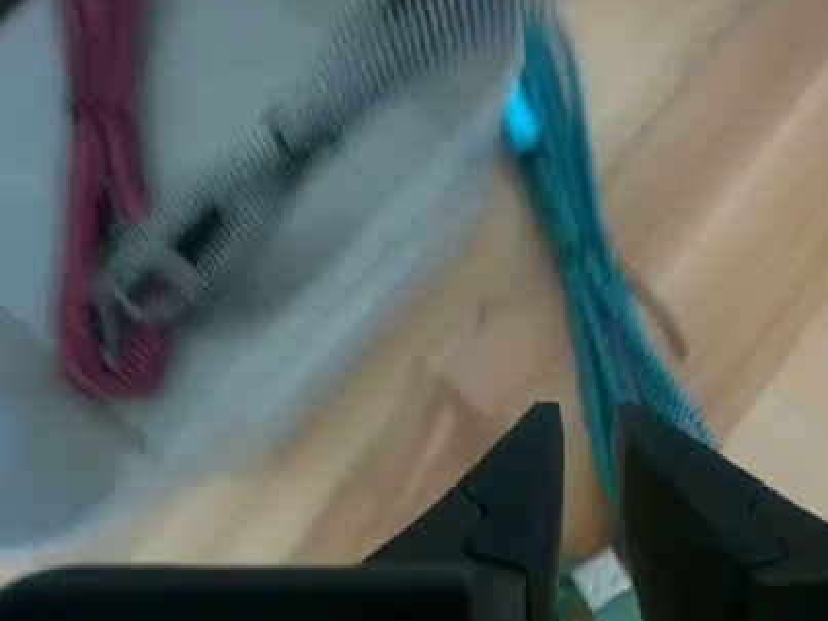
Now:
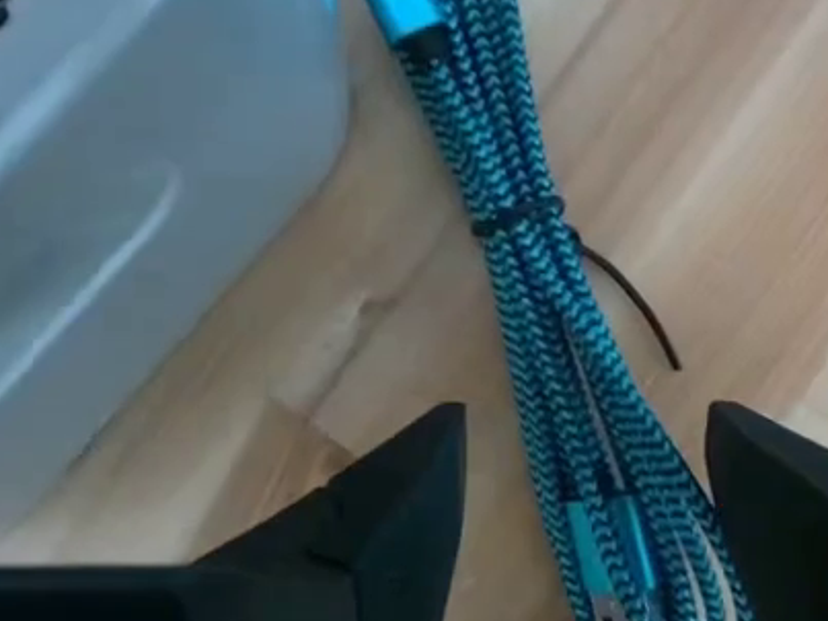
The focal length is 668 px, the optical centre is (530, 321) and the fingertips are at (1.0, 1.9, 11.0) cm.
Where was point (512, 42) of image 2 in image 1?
[584, 155]
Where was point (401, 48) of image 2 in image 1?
[519, 151]
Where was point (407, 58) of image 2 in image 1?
[522, 162]
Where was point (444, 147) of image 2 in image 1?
[540, 209]
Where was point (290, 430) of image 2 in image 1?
[431, 382]
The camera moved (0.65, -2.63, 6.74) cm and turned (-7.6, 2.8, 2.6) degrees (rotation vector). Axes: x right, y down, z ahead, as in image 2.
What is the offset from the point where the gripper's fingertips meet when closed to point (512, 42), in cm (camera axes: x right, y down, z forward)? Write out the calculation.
Same point in image 1: (584, 155)
Lens distortion: small
Corrected for the turn = (584, 155) rotated by (7.6, -2.8, -2.6) degrees = (543, 56)
Parallax in x = 543 - 512 = 31 px
Pixels from centre = 543 - 530 = 13 px
Depth = (focal length * move right - pixels from centre * move ahead) / parallax = (668 * 0.65 - 13 * 6.74) / 31 = (434.2 - 87.62) / 31 = 346.58 / 31 = 11.2 cm
Right of the camera = (x - centre x) * depth / focal length = (512 - 530) * 11.2 / 668 = -0.3 cm
Down from the camera = (y - centre y) * depth / focal length = (42 - 321) * 11.2 / 668 = -4.7 cm
Offset = (right, down, depth) - fingertips = (-0.3, -4.7, 11.2) - (1.0, 1.9, 11.0) = (-1.3, -6.6, 0.2) cm
Between the fingers? no
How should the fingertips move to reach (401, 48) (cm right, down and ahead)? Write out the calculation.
Same point in image 1: (519, 151)
Lens distortion: small
Corrected for the turn = (519, 151) rotated by (7.6, -2.8, -2.6) degrees = (475, 54)
Parallax in x = 475 - 401 = 74 px
Pixels from centre = 475 - 530 = -55 px
Depth = (focal length * move right - pixels from centre * move ahead) / parallax = (668 * 0.65 - (-55) * 6.74) / 74 = (434.2 - (-370.7)) / 74 = 804.9 / 74 = 10.9 cm
Right of the camera = (x - centre x) * depth / focal length = (401 - 530) * 10.9 / 668 = -2.1 cm
Down from the camera = (y - centre y) * depth / focal length = (48 - 321) * 10.9 / 668 = -4.5 cm
Offset = (right, down, depth) - fingertips = (-2.1, -4.5, 10.9) - (1.0, 1.9, 11.0) = (-3.1, -6.4, -0.1) cm
Between the fingers? no
